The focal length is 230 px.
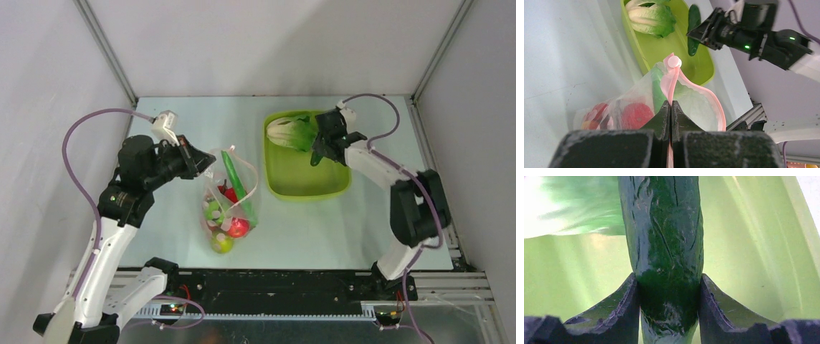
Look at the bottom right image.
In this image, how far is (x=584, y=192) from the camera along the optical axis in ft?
0.616

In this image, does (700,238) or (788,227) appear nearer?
(700,238)

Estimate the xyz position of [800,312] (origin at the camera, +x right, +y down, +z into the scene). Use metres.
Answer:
(0.127, 0.052, 0.223)

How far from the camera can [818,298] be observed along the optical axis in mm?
220

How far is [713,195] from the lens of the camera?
0.753ft

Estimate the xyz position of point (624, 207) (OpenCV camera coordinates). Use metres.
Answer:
(-0.023, -0.026, 0.110)

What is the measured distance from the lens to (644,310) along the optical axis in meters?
0.087

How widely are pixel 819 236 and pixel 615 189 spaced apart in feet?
0.636

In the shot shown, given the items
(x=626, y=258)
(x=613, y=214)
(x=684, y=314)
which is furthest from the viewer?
(x=626, y=258)

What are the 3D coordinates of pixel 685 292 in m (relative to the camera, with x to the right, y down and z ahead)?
(0.006, 0.015, 0.109)

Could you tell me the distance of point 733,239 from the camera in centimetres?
23.0

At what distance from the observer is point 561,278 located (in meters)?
0.281

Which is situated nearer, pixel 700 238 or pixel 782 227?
pixel 700 238

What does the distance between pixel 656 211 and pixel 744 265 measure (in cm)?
15.7

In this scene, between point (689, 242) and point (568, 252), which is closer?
point (689, 242)

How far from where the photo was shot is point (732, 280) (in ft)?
0.776

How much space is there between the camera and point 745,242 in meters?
0.227

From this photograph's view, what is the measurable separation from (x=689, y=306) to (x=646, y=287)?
1.19 inches

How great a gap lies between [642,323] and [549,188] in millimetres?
170

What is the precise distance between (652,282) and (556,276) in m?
0.213

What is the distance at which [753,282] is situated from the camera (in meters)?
0.230

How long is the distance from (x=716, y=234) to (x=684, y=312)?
16.2 cm

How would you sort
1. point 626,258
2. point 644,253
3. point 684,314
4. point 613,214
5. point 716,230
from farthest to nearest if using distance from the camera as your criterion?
point 626,258 → point 716,230 → point 613,214 → point 644,253 → point 684,314
